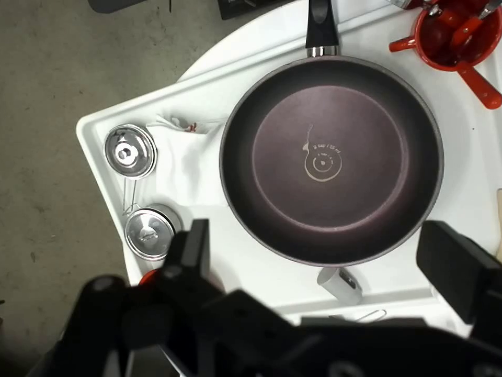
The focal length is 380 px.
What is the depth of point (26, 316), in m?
2.104
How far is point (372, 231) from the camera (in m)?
0.597
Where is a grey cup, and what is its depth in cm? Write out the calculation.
Pixel: (340, 285)
Edges: (333, 295), (351, 274)
Apparent size = sqrt((351 - 333)**2 + (295 - 274)**2) = 28 px
Real size ~ 4.8 cm
Distance from the camera = focal length * real size / apparent size = 380 * 4.8 / 28 = 65.1 cm
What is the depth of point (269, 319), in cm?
9.0
